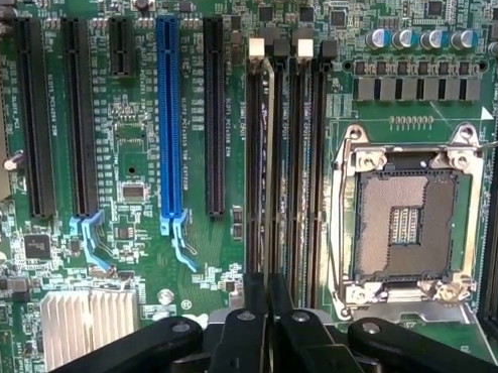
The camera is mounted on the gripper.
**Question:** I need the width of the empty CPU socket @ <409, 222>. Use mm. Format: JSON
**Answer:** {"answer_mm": 49}

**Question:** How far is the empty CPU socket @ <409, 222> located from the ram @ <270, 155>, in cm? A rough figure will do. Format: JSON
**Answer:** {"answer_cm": 8}

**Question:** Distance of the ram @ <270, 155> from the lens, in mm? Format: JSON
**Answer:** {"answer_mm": 188}

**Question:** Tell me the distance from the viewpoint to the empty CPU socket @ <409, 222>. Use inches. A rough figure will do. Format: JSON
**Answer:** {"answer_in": 8}

